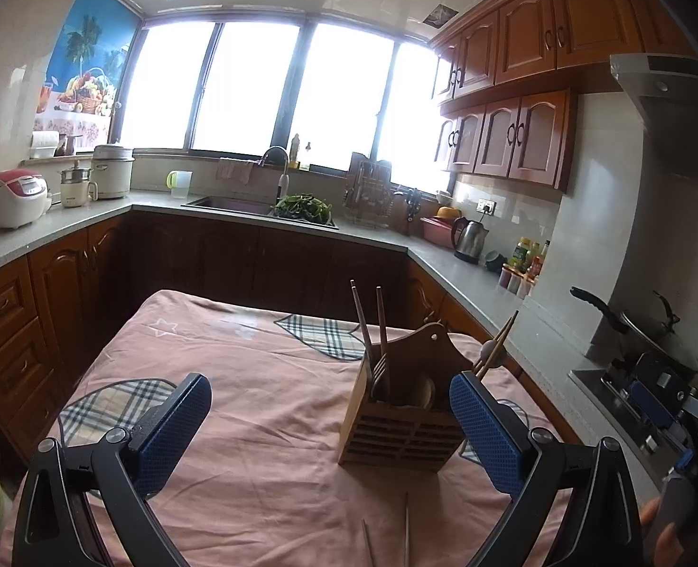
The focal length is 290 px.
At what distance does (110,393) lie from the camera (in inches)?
11.01

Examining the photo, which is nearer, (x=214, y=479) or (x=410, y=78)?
(x=214, y=479)

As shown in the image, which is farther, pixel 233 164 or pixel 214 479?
pixel 233 164

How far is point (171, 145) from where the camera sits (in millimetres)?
1677

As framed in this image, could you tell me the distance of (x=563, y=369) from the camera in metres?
0.56

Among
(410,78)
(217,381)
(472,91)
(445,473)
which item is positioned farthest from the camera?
(410,78)

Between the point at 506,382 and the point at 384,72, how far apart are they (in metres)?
2.13

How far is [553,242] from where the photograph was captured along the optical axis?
885mm

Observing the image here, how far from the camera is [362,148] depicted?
1932 mm

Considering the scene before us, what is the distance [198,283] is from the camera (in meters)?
1.34

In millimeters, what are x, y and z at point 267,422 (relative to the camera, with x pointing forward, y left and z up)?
(342, 105, -182)

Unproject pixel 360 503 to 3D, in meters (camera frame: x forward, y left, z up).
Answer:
(0.262, -0.018, -0.247)

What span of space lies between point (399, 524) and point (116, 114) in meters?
2.66

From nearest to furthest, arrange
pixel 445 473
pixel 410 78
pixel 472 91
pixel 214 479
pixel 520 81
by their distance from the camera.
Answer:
pixel 214 479
pixel 445 473
pixel 520 81
pixel 472 91
pixel 410 78

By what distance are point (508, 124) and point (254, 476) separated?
1523 millimetres

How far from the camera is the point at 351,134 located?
6.209 ft

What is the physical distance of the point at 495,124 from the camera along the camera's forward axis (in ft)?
3.88

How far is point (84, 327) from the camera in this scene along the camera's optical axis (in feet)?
2.84

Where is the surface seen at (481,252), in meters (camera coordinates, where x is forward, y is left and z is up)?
(1.521, -0.744, 0.174)

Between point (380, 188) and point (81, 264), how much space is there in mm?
1618

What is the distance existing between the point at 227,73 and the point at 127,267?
1.51m

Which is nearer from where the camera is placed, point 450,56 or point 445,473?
point 445,473

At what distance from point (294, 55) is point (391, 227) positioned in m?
1.43
